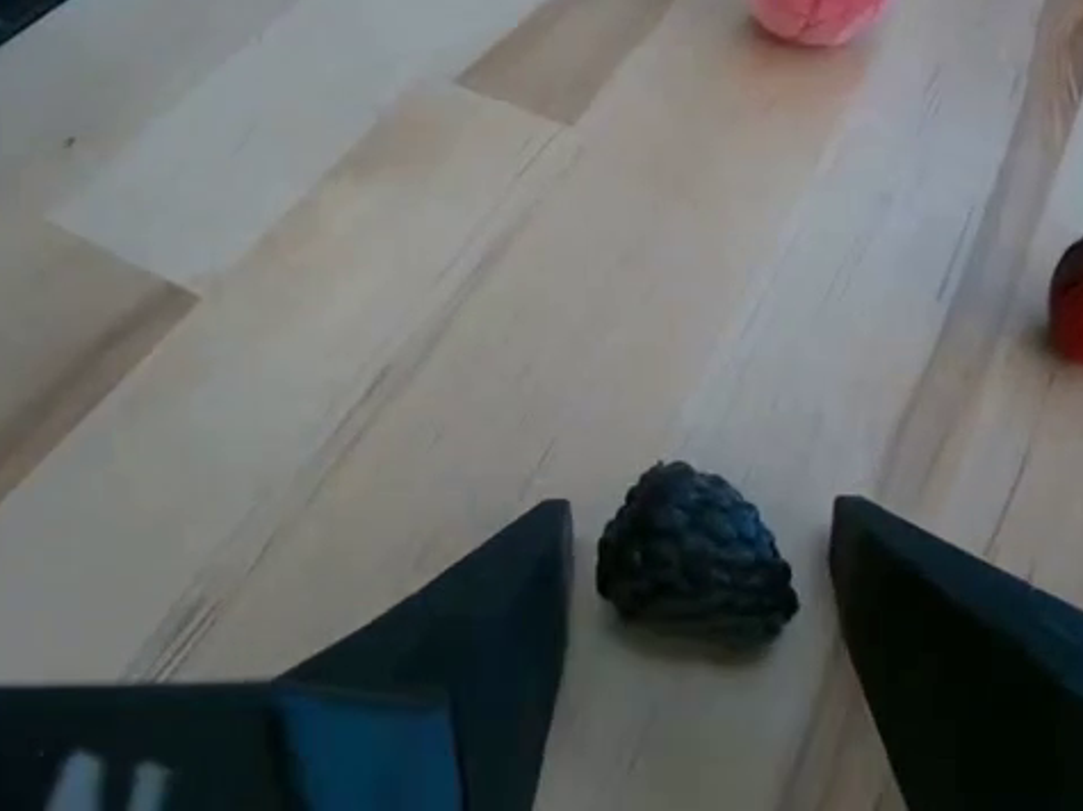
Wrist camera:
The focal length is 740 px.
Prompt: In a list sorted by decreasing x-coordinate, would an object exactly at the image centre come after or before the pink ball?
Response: after

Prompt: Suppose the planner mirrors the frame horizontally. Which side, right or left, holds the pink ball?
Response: left

